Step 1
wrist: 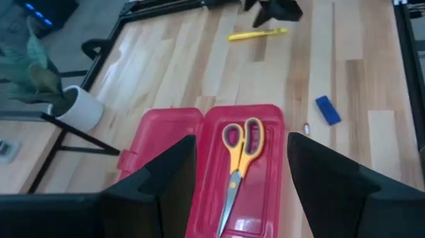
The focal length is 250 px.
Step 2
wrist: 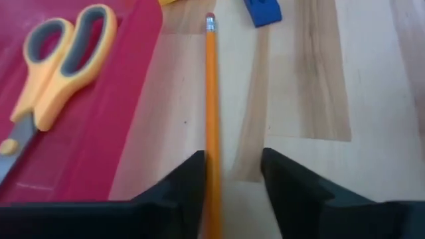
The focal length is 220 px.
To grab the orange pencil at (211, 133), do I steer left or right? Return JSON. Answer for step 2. {"result": "left"}
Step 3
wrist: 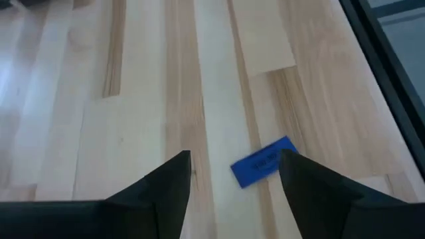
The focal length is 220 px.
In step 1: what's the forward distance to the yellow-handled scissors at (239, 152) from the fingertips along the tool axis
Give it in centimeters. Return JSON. {"result_cm": 26.3}
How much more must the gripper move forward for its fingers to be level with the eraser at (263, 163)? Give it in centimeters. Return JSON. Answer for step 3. {"result_cm": 4.5}
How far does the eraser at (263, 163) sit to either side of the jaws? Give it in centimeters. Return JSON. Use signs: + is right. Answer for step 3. {"right_cm": 2.7}
